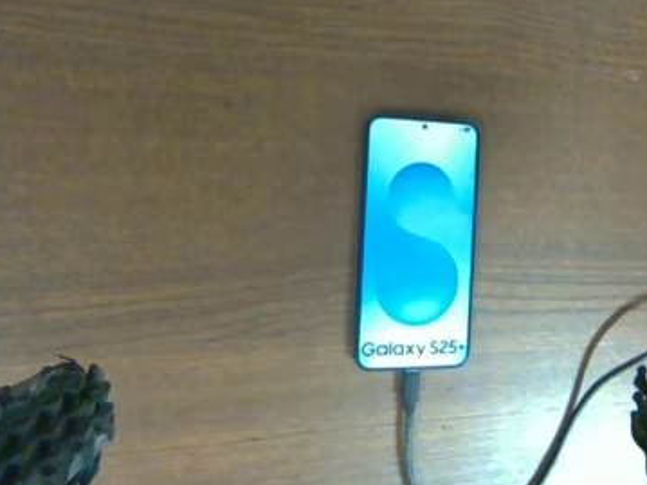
Confirm or deny: the phone at (420,199) is wider than 5cm.
Answer:
yep
The phone at (420,199) length?
Answer:
roughly 15.7cm
distance camera the phone at (420,199)
Answer:
roughly 37.0cm
